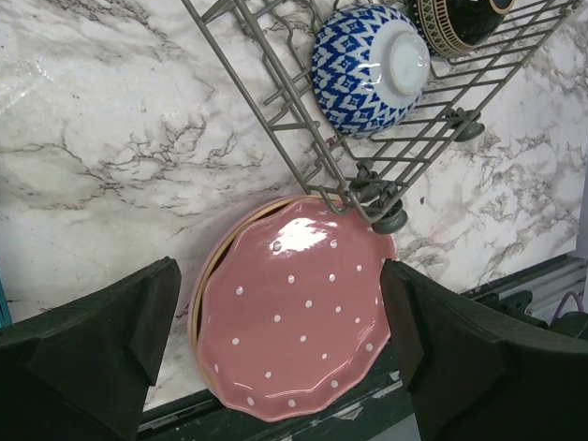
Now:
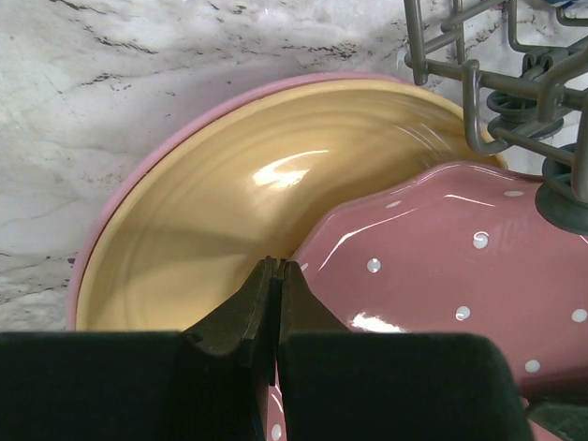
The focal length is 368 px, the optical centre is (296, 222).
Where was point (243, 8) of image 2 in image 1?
[230, 186]
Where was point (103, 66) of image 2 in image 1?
[181, 225]
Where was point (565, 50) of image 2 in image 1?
[370, 158]
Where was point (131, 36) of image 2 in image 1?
[190, 210]
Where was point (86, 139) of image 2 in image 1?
[178, 256]
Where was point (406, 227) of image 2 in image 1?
[329, 255]
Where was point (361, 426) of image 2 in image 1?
on the gripper
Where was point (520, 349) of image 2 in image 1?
hidden
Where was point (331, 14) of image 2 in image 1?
[265, 175]
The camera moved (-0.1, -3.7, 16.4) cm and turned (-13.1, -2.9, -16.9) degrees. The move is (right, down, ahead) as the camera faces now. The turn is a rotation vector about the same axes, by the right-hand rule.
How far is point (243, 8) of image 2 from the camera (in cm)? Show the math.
Same point in image 1: (230, 186)
Lens distortion: small
Without the rotation = (230, 186) rotated by (13.1, 2.9, 16.9) degrees = (272, 83)
Parallax in y = 83 − 8 = 75 px
Pixels from centre = 83 − 222 = -139 px
Depth = (focal length × move down − pixels from centre × move ahead) / parallax = (368 × (-3.7) − (-139) × 16.4) / 75 = (-1361.6 − (-2279.6)) / 75 = 918 / 75 = 12.2 cm
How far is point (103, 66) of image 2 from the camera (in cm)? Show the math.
Same point in image 1: (181, 225)
Lens distortion: small
Without the rotation = (181, 225) rotated by (13.1, 2.9, 16.9) degrees = (214, 109)
Parallax in x = 214 − 103 = 111 px
Pixels from centre = 214 − 296 = -82 px
Depth = (focal length × move right − pixels from centre × move ahead) / parallax = (368 × (-0.1) − (-82) × 16.4) / 111 = (-36.8 − (-1344.8)) / 111 = 1308 / 111 = 11.8 cm
